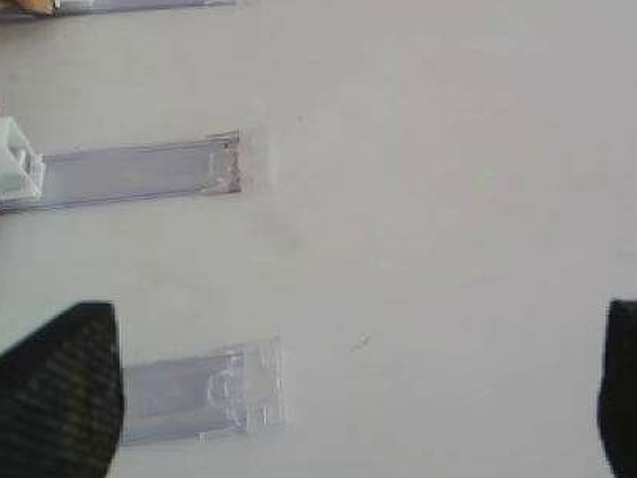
Question: Along the viewing direction, how far away is the surface at x=628, y=425, in m? Reply in plain English.
Answer: Approximately 0.11 meters.

Question: What's the depth of the surface at x=585, y=475 in this frame, in m? Reply in plain English.
Answer: That's 0.29 meters.

Question: I'd like the distance from the camera to the surface at x=8, y=27. Report lengths in m. Reply in plain English.
Answer: 0.43 meters.

Question: What's the depth to the surface at x=170, y=2, in m? Reply in plain English.
Answer: 0.44 meters, roughly.

Question: How far away from the viewer does the surface at x=73, y=145 sit, in m? Reply in plain English.
Answer: Depth: 0.38 meters.

Question: Estimate how far the surface at x=472, y=63 lies from the surface at x=205, y=123 in the physical scene. Report lengths in m. Reply in plain English.
Answer: Roughly 0.15 meters in a straight line.

